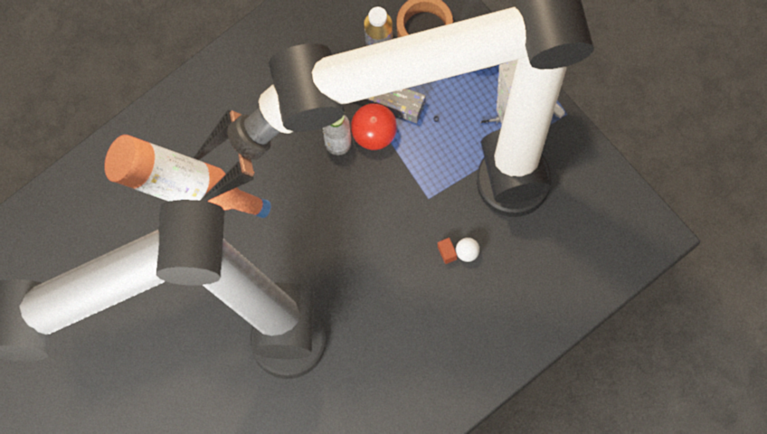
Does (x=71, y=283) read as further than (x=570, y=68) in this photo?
No

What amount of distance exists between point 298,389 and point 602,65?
143.9 centimetres

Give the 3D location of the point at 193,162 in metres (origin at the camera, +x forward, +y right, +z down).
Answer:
(4.025, -0.303, -0.087)

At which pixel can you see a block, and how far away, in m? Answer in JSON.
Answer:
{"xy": [447, 250], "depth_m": 4.355}

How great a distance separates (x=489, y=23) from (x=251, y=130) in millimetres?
444

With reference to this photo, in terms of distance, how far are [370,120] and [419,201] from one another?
0.166 meters

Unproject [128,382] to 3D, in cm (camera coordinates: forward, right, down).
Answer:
(432.2, -43.5, 28.3)

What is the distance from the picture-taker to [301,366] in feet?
14.071

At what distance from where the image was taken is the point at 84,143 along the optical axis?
14.616 ft

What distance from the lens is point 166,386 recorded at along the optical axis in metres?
4.319

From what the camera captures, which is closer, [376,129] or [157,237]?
[157,237]

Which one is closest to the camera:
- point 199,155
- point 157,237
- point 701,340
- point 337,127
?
point 157,237

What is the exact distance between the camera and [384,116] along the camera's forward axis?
4.385 metres

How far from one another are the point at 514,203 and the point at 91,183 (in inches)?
29.11

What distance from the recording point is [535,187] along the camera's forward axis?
14.081ft

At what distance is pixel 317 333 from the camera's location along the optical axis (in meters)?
4.306

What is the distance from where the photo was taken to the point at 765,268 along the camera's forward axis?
5311mm

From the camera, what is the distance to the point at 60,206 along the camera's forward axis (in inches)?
174.03
